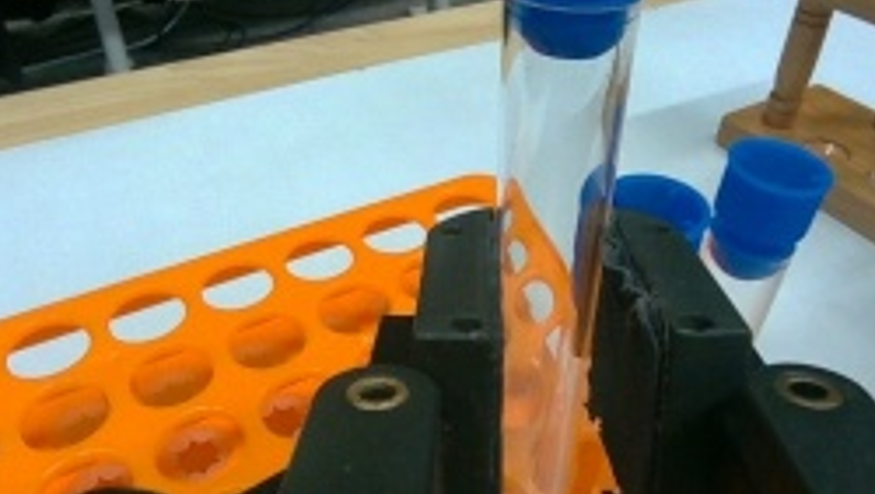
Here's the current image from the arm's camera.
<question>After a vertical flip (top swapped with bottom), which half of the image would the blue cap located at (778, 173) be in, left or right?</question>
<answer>Right</answer>
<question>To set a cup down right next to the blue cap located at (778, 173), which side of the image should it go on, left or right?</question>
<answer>Right</answer>
